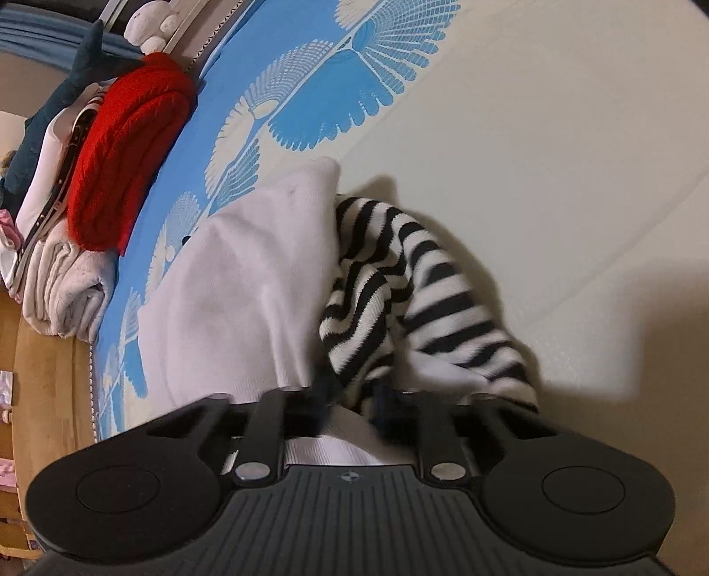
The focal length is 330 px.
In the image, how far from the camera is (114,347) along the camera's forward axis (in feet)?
2.56

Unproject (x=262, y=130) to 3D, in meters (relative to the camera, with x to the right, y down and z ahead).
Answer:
(-0.111, -0.203, 0.355)

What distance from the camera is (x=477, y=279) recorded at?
16.0 centimetres

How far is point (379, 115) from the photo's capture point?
226mm

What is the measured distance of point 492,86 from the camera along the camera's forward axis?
6.47 inches

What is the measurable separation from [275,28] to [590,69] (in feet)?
1.82

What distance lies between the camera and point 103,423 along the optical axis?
865 millimetres

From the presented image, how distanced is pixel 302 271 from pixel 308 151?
0.578ft

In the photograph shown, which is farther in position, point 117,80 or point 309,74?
point 117,80

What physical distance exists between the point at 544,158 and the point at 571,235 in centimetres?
4.5

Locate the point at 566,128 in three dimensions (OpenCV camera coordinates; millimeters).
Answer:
(114, -91, 133)

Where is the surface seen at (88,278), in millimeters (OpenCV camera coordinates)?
(-868, -65, 824)

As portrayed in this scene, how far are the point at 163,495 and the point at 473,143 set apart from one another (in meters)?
0.21

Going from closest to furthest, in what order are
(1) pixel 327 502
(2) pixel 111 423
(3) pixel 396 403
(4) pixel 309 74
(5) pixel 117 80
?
(1) pixel 327 502 → (3) pixel 396 403 → (4) pixel 309 74 → (5) pixel 117 80 → (2) pixel 111 423

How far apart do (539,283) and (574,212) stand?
1.58 inches

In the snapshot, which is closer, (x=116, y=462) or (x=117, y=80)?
(x=116, y=462)

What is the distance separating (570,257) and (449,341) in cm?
7.2

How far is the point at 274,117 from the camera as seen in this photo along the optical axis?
0.34m

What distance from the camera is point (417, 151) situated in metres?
0.20

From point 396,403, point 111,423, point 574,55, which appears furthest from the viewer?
point 111,423

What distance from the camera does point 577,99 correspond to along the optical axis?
0.420 feet

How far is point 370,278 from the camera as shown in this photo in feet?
0.49

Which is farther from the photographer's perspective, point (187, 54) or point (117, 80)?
point (187, 54)
